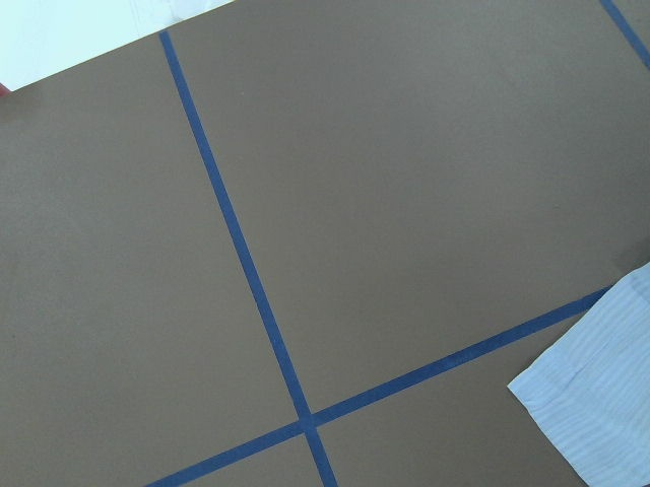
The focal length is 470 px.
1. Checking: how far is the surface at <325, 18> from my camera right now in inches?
18.1
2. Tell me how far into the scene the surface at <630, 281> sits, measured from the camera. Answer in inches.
14.5
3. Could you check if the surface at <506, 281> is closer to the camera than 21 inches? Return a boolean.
True
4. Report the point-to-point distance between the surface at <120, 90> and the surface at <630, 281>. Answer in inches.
18.9
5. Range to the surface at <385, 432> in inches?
14.1
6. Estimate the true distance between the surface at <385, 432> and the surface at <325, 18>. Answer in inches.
15.0
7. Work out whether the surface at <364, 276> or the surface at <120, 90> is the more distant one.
surface at <120, 90>
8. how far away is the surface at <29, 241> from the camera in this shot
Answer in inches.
16.7
